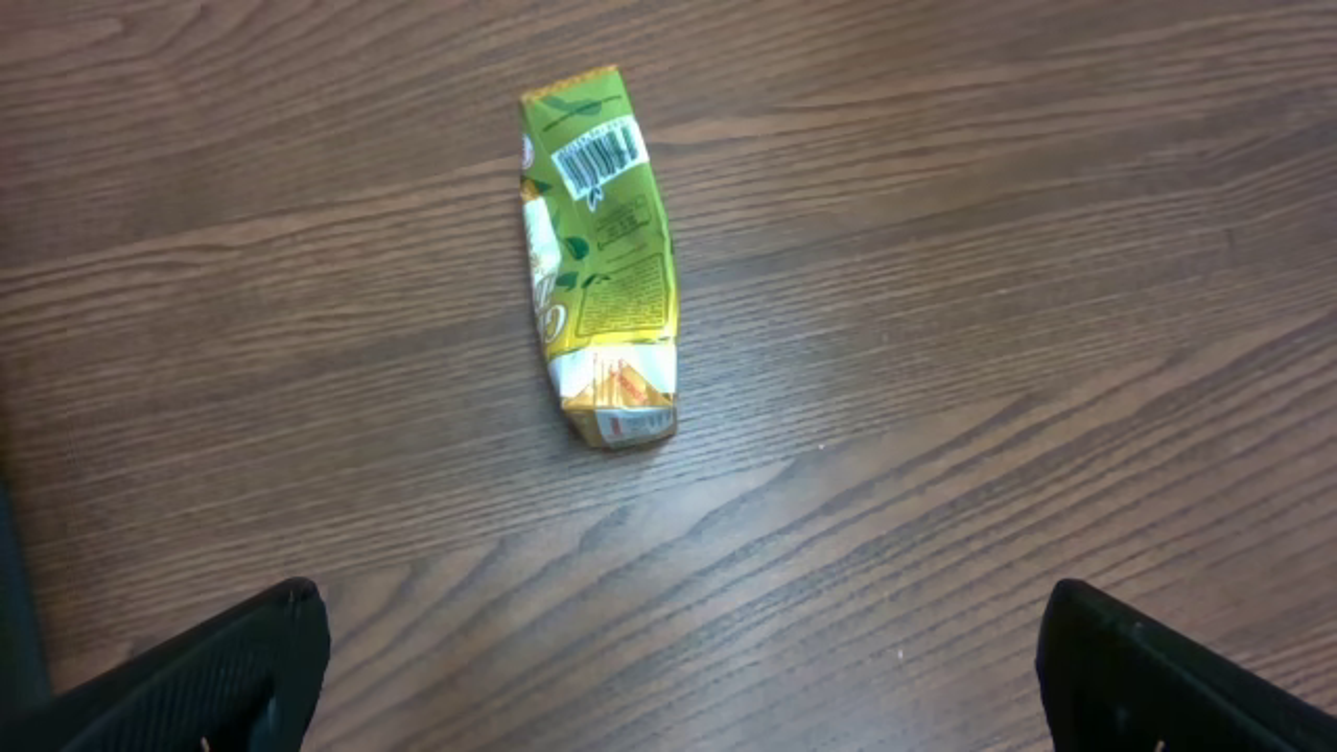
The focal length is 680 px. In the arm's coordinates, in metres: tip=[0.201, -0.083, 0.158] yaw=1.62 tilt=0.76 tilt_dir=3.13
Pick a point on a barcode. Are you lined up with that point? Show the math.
Barcode: pixel (606, 149)
Where the gripper would land if lowered straight down: (639, 601)
Error right in the image: about -0.016 m
Error up in the image: about 0.152 m
Image right, in the arm's axes = (cos(yaw), sin(yaw)) = (cos(1.62), sin(1.62)) = (-0.049, 0.999)
Image up, in the arm's axes = (-sin(yaw), cos(yaw)) = (-0.999, -0.049)
Move = error right * image right + error up * image up = -0.016 * (-0.049, 0.999) + 0.152 * (-0.999, -0.049) = (-0.151, -0.023) m
Target = tip + move = (0.201, -0.083) + (-0.151, -0.023) = (0.050, -0.106) m
Length of the move = sqrt((-0.151)^2 + (-0.023)^2) = 0.153 m
Lined up (within 0.02 m)? 0.153 >= 0.02, so no
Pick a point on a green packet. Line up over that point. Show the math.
Green packet: pixel (596, 222)
Where the gripper would land if lowered straight down: (639, 601)
Error right in the image: about -0.019 m
Error up in the image: about 0.127 m
Image right, in the arm's axes = (cos(yaw), sin(yaw)) = (cos(1.62), sin(1.62)) = (-0.049, 0.999)
Image up, in the arm's axes = (-sin(yaw), cos(yaw)) = (-0.999, -0.049)
Move = error right * image right + error up * image up = -0.019 * (-0.049, 0.999) + 0.127 * (-0.999, -0.049) = (-0.126, -0.025) m
Target = tip + move = (0.201, -0.083) + (-0.126, -0.025) = (0.075, -0.108) m
Length of the move = sqrt((-0.126)^2 + (-0.025)^2) = 0.128 m
Already lined up (within 0.02 m)? 0.128 >= 0.02, so no
